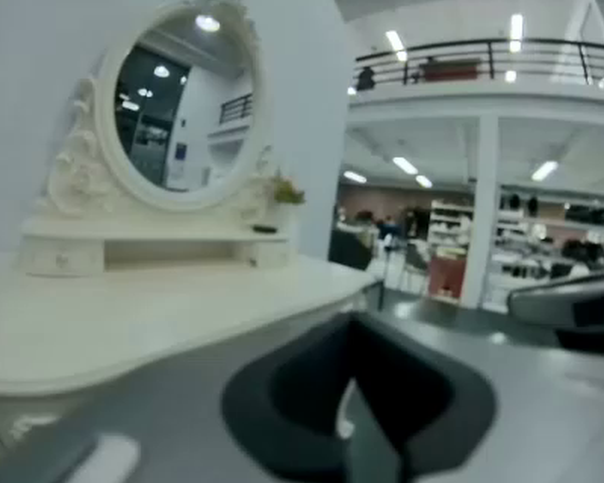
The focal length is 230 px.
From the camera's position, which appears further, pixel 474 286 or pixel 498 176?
pixel 474 286

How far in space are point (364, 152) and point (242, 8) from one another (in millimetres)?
3966

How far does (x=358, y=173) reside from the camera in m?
4.74

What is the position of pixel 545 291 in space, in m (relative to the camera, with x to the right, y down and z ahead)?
(0.161, 0.043, 0.104)

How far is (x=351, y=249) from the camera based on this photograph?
161.3cm

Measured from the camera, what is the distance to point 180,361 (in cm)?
30.3

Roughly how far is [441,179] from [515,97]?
8.654 ft

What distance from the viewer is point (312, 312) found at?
0.51 m

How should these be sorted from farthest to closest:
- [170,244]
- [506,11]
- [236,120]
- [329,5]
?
[506,11], [329,5], [236,120], [170,244]

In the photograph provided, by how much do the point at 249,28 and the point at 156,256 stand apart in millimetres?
770

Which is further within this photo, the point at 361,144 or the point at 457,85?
the point at 361,144

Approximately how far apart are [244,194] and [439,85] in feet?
9.76

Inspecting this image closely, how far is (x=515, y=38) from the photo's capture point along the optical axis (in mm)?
1518

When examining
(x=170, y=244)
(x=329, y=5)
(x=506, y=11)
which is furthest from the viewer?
(x=506, y=11)

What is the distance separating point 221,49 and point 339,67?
757 millimetres

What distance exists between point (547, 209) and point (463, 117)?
193.5 centimetres

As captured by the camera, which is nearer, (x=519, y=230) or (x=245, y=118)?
(x=245, y=118)

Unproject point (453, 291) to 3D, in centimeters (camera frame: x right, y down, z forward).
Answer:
(194.0, 73.2, 260.6)

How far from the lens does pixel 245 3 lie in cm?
54.8

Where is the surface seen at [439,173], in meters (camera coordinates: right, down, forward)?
(2.894, -1.391, 4.100)

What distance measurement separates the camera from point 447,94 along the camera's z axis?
6.874ft

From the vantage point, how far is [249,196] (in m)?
0.79

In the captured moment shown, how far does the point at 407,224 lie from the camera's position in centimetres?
395.3
